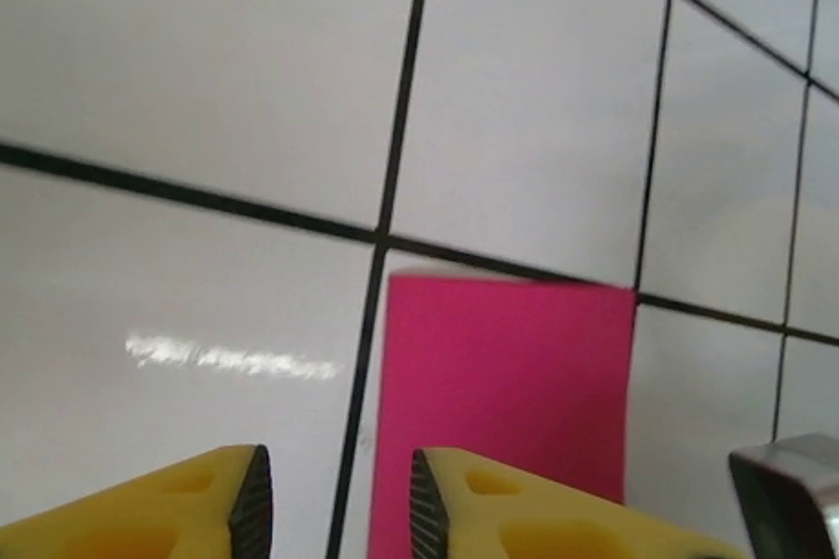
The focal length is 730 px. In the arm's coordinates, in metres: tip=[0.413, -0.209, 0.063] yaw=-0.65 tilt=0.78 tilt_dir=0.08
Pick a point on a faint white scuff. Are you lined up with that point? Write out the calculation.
Faint white scuff: at (148, 349)
Spot straight below the gripper: (176, 405)
Error right in the picture ~ -0.006 m
Error up in the picture ~ 0.011 m
Picture right, in the arm's axes = (cos(yaw), sin(yaw)) = (cos(-0.65), sin(-0.65)) = (0.796, -0.605)
Picture up, in the arm's axes = (-sin(yaw), cos(yaw)) = (0.605, 0.796)
Move = error right * picture right + error up * picture up = -0.006 * (0.796, -0.605) + 0.011 * (0.605, 0.796) = (0.002, 0.012) m
Target = tip + move = (0.413, -0.209) + (0.002, 0.012) = (0.415, -0.197) m
Length of the move = sqrt(0.002**2 + 0.012**2) = 0.012 m
Lined up (within 0.02 m)? 0.012 < 0.02, so yes
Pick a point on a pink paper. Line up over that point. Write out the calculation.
Pink paper: at (507, 371)
Spot straight below the gripper: (176, 405)
Error right in the picture ~ 0.090 m
Error up in the picture ~ -0.003 m
Picture right, in the arm's axes = (cos(yaw), sin(yaw)) = (cos(-0.65), sin(-0.65)) = (0.796, -0.605)
Picture up, in the arm's axes = (-sin(yaw), cos(yaw)) = (0.605, 0.796)
Move = error right * picture right + error up * picture up = 0.090 * (0.796, -0.605) + (-0.003) * (0.605, 0.796) = (0.070, -0.057) m
Target = tip + move = (0.413, -0.209) + (0.070, -0.057) = (0.483, -0.266) m
Length of the move = sqrt(0.070**2 + (-0.057)**2) = 0.090 m
Lined up before moving (within 0.02 m)? 0.090 >= 0.02, so no
